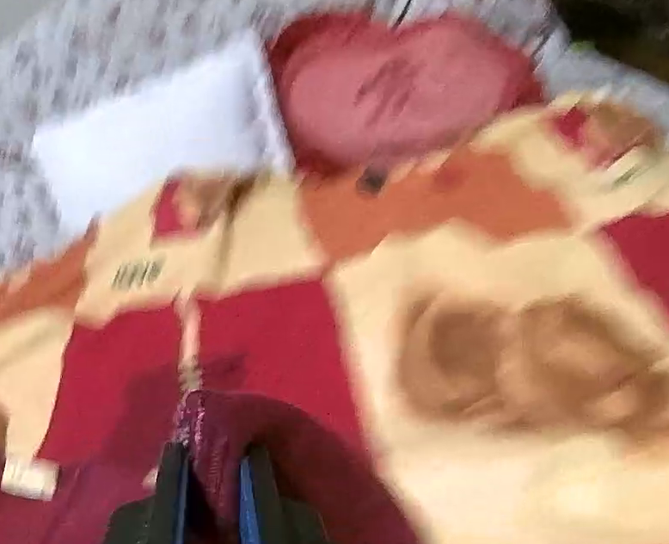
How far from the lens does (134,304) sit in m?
0.469

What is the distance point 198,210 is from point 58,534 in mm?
363

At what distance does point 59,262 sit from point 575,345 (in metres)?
0.518

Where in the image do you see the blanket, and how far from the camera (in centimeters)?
[542, 367], 33.6 centimeters

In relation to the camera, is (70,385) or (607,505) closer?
(607,505)

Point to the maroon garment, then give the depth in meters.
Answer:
(211, 429), 0.105 meters

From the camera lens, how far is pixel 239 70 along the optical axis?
0.777 m

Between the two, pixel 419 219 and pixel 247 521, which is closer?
pixel 247 521

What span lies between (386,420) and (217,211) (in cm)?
29.7

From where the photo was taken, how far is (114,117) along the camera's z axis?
0.774 m

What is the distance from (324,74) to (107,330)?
53.4cm

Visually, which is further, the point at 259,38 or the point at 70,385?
the point at 259,38

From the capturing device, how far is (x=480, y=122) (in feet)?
2.268

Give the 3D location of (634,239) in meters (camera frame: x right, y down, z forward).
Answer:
(0.262, -0.033, 0.406)

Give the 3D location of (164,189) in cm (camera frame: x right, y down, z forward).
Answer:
(-19.1, -9.7, 58.3)

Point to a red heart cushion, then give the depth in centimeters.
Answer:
(395, 83), 74.8 centimeters

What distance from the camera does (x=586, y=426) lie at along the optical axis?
0.288 m

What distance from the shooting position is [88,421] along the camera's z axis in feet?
1.272

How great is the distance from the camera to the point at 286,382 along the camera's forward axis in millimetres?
369

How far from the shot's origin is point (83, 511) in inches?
9.69
